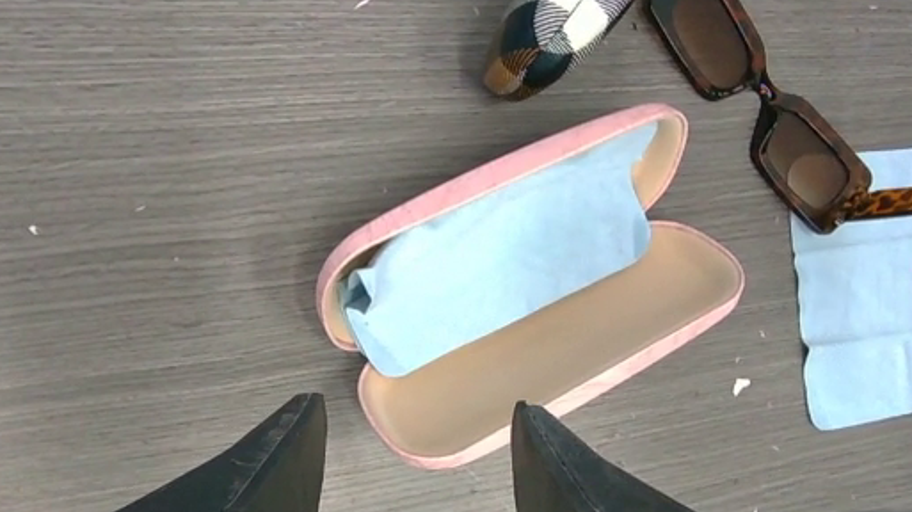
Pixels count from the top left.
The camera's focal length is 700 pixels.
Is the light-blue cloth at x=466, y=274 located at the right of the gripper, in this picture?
Yep.
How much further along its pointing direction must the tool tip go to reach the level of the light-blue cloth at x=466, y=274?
10.8 centimetres.
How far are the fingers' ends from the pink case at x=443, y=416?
10.3 centimetres.
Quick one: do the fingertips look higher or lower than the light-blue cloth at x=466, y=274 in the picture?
Lower.
